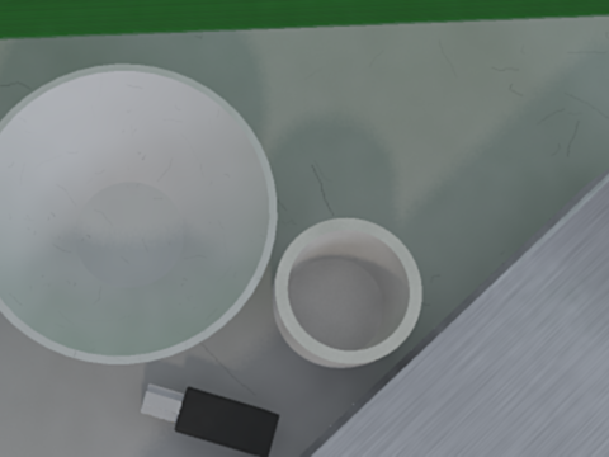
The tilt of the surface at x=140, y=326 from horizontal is 51 degrees.
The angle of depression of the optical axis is 75 degrees.
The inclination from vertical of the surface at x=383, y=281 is 7 degrees.
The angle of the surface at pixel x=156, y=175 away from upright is 42 degrees.
